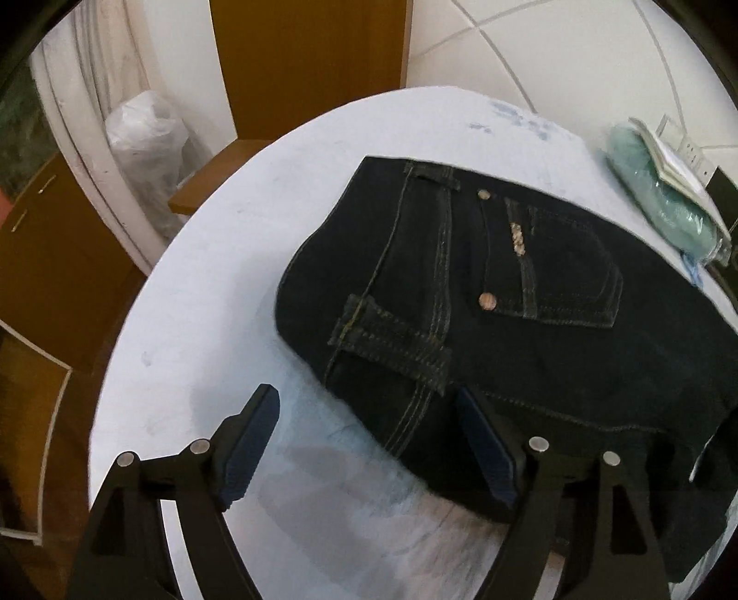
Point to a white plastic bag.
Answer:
[143,139]

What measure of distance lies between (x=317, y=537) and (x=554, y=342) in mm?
161

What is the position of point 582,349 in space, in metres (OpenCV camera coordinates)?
(0.126, 0.022, 0.129)

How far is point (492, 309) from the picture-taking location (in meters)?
0.143

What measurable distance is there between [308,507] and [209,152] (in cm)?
124.0

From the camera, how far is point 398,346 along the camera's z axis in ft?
0.432

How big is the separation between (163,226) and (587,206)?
51.30 inches

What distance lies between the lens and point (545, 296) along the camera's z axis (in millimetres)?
147

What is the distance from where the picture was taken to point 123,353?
145 mm

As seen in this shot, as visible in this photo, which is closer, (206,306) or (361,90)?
(206,306)

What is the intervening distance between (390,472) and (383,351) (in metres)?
0.061

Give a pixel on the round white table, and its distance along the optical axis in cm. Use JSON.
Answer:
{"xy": [194, 296], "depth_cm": 16.8}

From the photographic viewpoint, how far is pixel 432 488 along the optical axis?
0.379ft

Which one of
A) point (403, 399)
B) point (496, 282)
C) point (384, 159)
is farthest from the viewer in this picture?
point (384, 159)

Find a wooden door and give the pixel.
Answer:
(309, 60)

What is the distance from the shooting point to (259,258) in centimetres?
18.2

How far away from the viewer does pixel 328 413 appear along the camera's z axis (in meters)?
0.137

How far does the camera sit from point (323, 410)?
137mm

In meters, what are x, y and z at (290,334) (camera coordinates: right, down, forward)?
(-0.041, 0.012, 0.150)

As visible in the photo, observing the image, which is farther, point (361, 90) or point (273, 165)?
point (361, 90)
